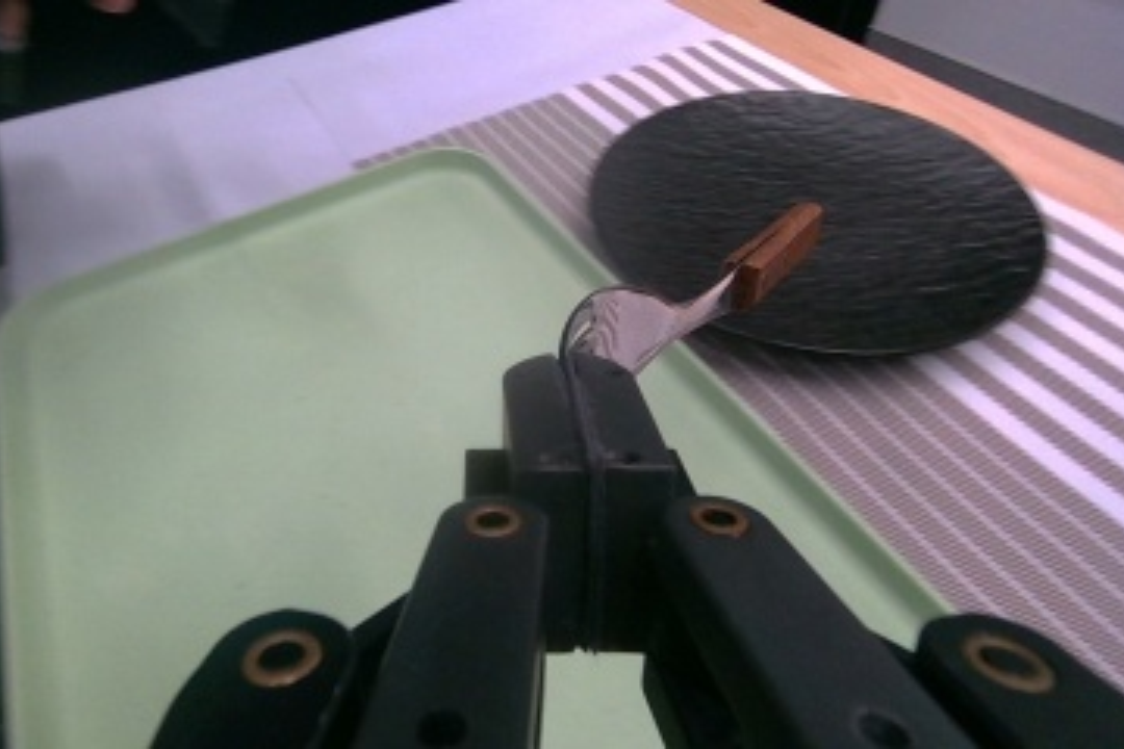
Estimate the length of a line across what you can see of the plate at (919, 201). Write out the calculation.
Actual size ≈ 20.5 cm
Opposite edges: (588, 184), (1044, 260)
Size in pixels = √((1044 − 588)² + (260 − 184)²) = 462 px
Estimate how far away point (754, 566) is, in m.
0.065
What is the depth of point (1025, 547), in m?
0.233
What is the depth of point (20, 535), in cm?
25.4
